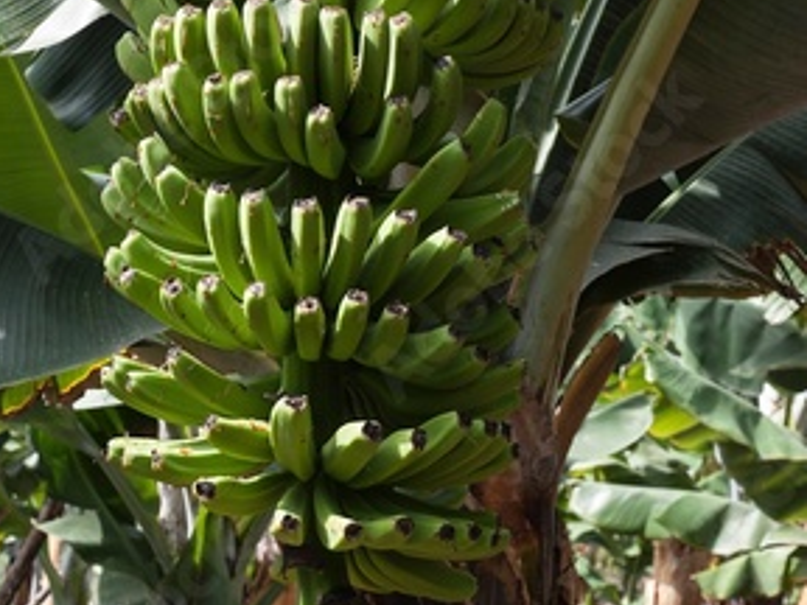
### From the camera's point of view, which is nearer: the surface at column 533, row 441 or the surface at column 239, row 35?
the surface at column 239, row 35

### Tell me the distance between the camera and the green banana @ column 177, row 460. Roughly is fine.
around 1.7 m

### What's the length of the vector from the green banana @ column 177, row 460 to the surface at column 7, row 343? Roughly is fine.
around 0.5 m

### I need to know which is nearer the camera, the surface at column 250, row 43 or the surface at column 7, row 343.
the surface at column 250, row 43

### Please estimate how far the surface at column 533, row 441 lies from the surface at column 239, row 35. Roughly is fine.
around 0.5 m

